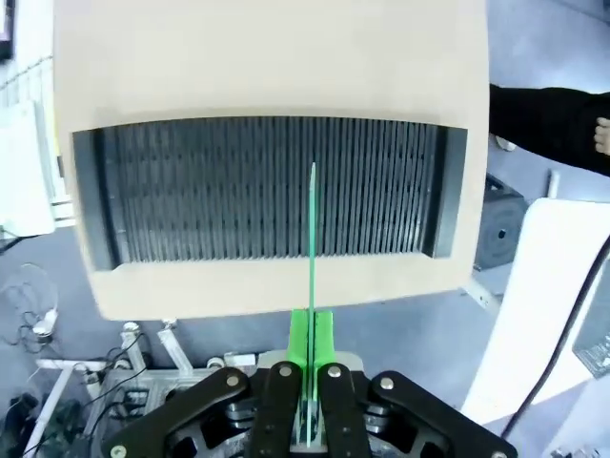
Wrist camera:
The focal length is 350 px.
The depth of the ribbed rack at <191, 191> is 0.392 m.
Comparing the spot at pixel <307, 340> with the spot at pixel <256, 260>, the object at greater depth is the spot at pixel <256, 260>.
Measured in 3D, the distance from the ribbed rack at <191, 191> to the spot at pixel <251, 40> is 0.196 m.
The depth of the spot at pixel <60, 315> is 1.376 m.
The spot at pixel <167, 316> sits 0.472 m from the camera.
The 3D distance between the spot at pixel <167, 316> and the spot at pixel <307, 340> comes to 0.413 m.
